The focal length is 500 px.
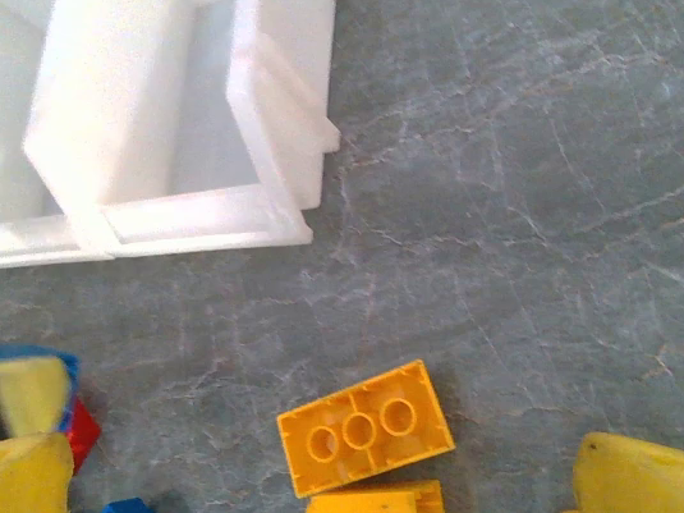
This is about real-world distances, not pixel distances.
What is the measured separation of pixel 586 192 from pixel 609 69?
0.051 m

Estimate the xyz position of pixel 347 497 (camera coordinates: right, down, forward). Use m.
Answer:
(0.002, 0.082, 0.168)

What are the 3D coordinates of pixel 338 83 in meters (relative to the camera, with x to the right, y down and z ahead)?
(-0.002, -0.088, 0.257)

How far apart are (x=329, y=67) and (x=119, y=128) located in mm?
114

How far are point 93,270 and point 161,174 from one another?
8.0 centimetres

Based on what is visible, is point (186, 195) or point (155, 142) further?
point (155, 142)

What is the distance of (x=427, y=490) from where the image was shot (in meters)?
0.176

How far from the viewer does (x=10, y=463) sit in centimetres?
7.4

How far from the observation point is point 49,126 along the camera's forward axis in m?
0.224

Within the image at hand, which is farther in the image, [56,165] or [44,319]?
[44,319]

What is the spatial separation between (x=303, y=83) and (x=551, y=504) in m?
0.180

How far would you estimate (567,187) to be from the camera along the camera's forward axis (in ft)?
0.638

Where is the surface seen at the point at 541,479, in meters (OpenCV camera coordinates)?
(0.069, 0.077, 0.172)

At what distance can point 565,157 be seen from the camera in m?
0.197

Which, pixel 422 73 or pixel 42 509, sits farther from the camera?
pixel 422 73

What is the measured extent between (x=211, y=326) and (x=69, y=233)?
9.3 cm

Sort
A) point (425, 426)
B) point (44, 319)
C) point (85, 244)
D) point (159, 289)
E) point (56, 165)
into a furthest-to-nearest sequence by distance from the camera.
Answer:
point (44, 319)
point (159, 289)
point (85, 244)
point (56, 165)
point (425, 426)

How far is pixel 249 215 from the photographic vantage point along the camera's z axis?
0.687ft

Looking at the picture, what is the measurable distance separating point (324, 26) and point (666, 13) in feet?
0.484

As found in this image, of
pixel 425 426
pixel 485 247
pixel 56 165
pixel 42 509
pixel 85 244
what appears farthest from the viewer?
pixel 85 244

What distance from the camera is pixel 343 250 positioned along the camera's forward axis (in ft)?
0.755

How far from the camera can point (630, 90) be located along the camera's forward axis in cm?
19.3

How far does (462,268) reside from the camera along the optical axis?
204 mm
